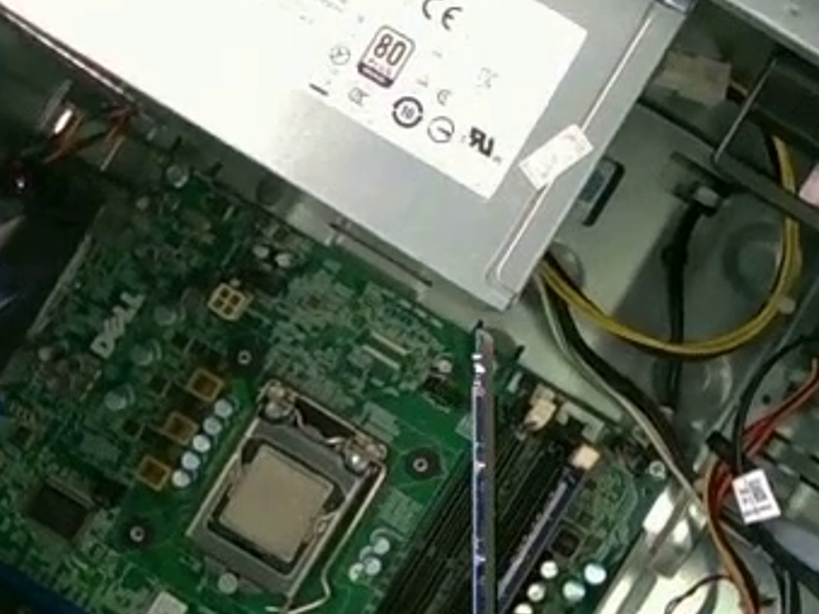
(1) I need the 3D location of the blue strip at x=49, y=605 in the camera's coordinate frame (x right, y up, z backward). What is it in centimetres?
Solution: (-13.3, -11.1, -33.7)
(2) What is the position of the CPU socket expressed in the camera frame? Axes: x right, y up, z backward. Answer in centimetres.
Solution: (-4.5, -6.6, -34.2)
